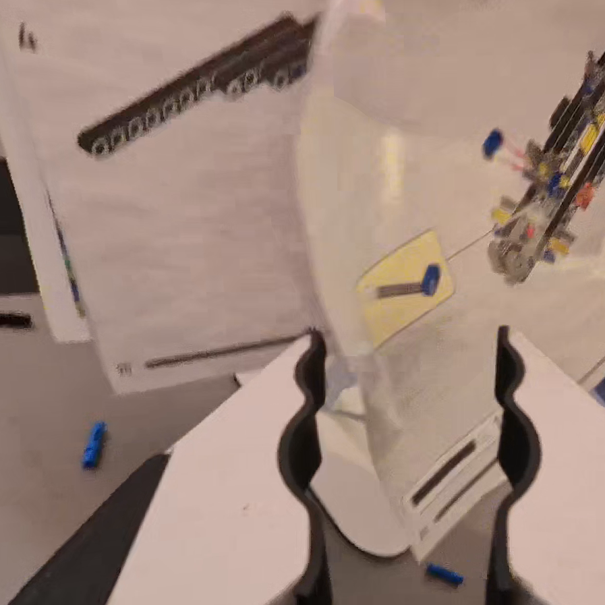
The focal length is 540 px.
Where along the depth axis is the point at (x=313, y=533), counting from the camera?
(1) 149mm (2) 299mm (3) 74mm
(3)
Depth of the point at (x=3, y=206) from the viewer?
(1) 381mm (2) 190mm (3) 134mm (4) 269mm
(1)
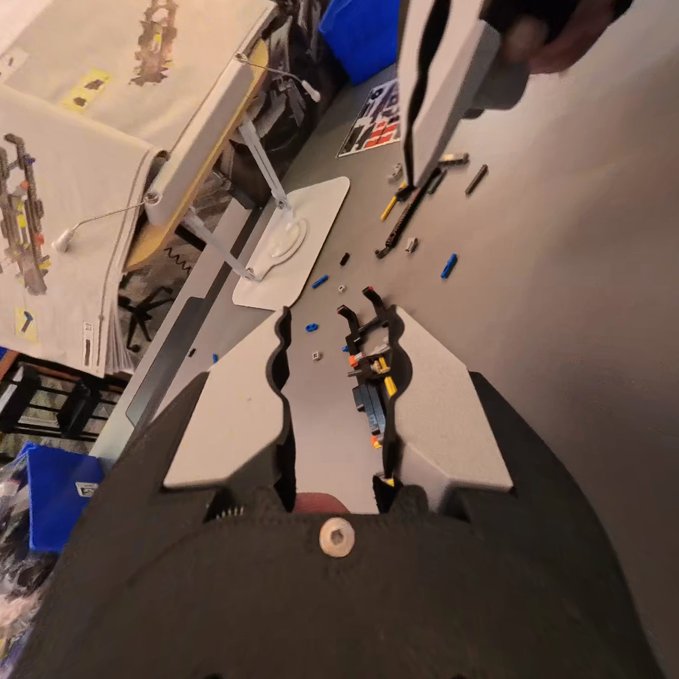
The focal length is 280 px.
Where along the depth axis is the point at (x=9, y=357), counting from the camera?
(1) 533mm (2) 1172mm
(2)
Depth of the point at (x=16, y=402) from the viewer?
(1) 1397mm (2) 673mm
(1)
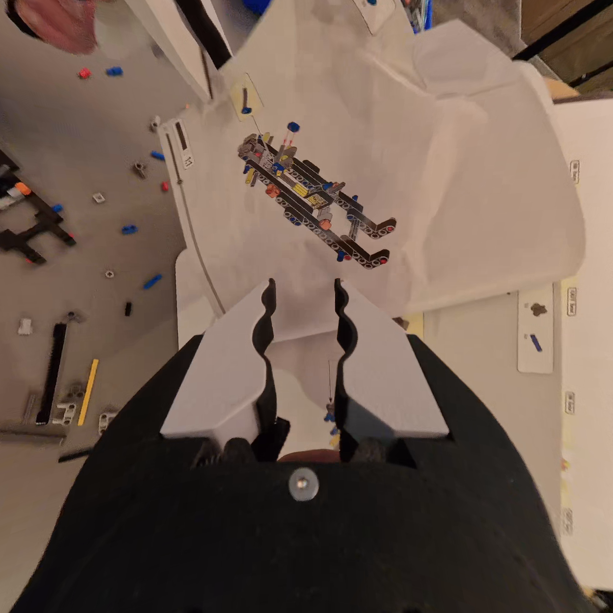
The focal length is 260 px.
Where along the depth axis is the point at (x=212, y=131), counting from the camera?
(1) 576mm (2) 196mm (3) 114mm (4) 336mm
(2)
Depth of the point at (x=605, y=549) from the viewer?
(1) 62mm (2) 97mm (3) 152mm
(3)
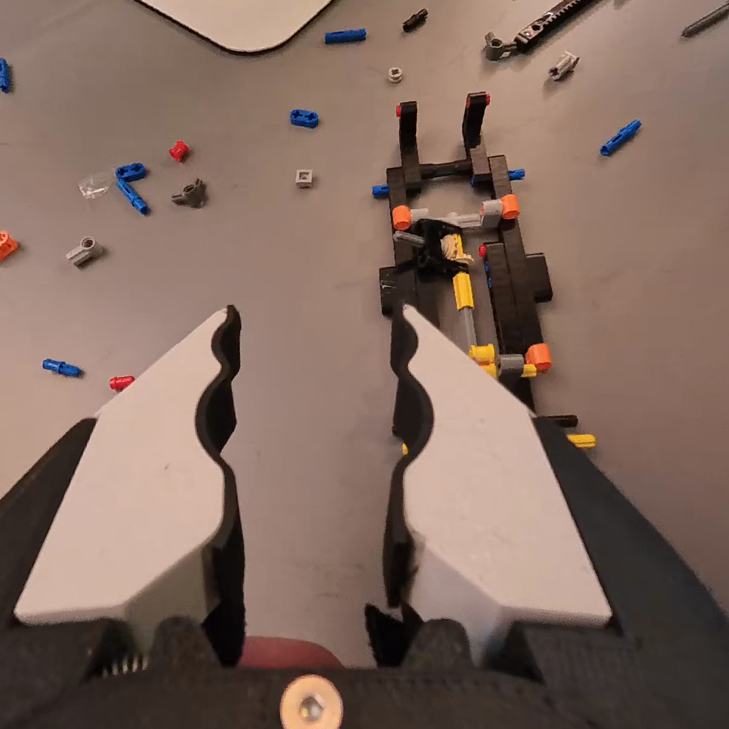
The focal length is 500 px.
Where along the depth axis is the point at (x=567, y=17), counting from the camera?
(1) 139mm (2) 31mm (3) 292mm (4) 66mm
(3)
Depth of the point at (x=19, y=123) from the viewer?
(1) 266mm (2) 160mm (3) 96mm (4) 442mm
(1)
